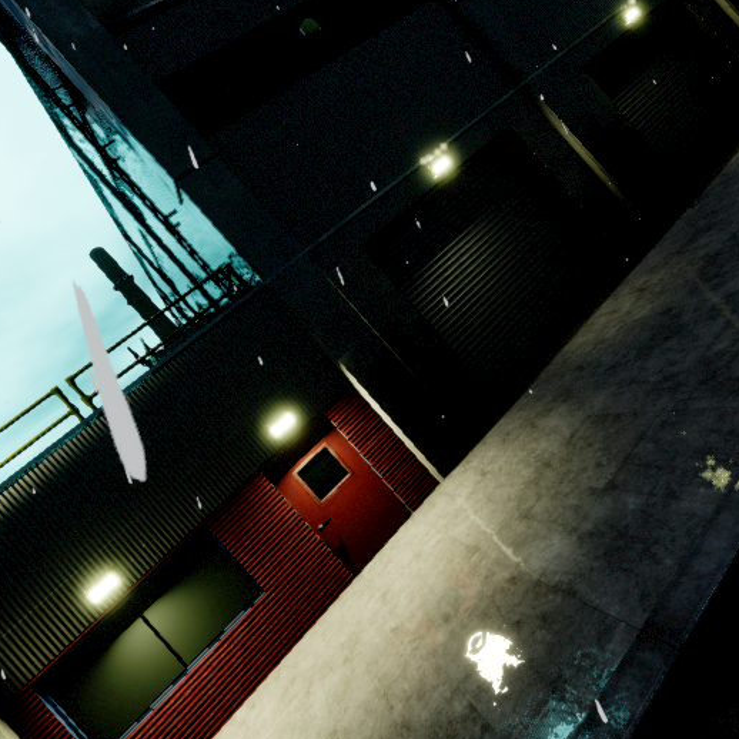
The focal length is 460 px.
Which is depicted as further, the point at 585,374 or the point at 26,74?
the point at 26,74

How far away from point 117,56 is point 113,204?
41.6 feet

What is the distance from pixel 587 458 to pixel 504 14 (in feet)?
36.9

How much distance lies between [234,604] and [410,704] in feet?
13.2

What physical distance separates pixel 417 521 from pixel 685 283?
6.13 m

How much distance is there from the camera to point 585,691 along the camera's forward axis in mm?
3596

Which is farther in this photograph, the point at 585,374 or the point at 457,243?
the point at 457,243

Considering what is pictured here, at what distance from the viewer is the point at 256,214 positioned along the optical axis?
329 inches

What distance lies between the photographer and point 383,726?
15.8 feet

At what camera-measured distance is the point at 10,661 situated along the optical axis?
677 cm

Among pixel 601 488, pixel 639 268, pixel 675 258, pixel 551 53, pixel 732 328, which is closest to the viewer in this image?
pixel 601 488

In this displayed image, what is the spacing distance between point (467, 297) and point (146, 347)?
11600 mm

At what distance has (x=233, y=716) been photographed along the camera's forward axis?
286 inches

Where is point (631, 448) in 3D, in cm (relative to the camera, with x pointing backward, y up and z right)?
(-543, -88, 299)

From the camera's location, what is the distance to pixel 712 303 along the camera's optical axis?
6701 millimetres

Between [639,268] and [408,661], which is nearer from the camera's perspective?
[408,661]

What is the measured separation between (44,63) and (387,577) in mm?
13756

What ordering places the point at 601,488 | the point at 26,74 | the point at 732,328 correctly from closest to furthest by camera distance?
the point at 601,488 → the point at 732,328 → the point at 26,74

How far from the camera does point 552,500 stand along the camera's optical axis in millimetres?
5741

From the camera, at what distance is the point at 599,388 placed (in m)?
7.11

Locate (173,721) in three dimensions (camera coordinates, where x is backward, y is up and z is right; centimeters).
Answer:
(-723, -527, -299)

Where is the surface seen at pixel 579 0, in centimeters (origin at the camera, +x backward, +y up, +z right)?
(-1168, 990, 561)

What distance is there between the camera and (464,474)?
8.21 metres
